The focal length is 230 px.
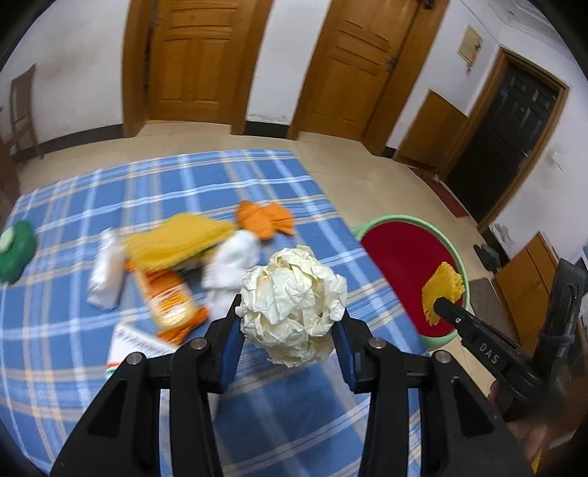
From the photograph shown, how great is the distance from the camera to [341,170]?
1596 mm

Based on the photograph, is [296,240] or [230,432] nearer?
[230,432]

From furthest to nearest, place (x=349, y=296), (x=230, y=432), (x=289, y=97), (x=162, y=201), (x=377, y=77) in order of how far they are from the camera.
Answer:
(x=377, y=77)
(x=289, y=97)
(x=162, y=201)
(x=349, y=296)
(x=230, y=432)

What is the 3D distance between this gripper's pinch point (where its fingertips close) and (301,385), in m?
0.09

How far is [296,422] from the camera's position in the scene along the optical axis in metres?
0.14

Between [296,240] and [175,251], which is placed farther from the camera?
[296,240]

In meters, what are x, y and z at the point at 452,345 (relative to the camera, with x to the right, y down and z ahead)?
(0.817, 0.521, 0.843)

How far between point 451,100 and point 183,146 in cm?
251.8

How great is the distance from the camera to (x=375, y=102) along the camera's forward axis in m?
1.81

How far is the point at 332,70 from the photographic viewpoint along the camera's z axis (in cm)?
146.6

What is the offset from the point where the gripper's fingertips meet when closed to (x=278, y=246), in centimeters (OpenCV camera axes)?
(-1.4, -3.1, 11.7)

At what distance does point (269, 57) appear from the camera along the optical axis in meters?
1.14

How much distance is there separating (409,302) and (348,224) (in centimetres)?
77.9

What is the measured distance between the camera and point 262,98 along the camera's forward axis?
1.39 metres

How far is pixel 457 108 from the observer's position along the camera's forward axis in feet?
5.23

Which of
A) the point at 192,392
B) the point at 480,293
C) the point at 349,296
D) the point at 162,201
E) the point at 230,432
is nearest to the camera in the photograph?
the point at 192,392

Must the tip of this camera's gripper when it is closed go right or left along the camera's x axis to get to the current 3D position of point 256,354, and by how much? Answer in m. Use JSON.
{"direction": "left", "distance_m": 0.029}

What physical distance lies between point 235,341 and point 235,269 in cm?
9.1

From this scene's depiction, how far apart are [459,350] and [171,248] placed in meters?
1.30

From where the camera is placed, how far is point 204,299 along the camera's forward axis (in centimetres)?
18.8

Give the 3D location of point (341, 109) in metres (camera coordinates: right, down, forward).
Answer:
(0.473, -1.247, 1.819)

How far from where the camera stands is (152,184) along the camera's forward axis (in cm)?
26.3

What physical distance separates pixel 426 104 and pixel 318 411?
2.39 meters

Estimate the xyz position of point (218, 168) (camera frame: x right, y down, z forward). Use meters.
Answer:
(-0.110, -0.112, 0.316)

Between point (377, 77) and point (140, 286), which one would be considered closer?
point (140, 286)

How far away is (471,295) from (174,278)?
1607 millimetres

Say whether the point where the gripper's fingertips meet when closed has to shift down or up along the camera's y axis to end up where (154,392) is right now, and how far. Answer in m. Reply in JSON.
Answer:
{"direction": "down", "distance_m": 0.018}
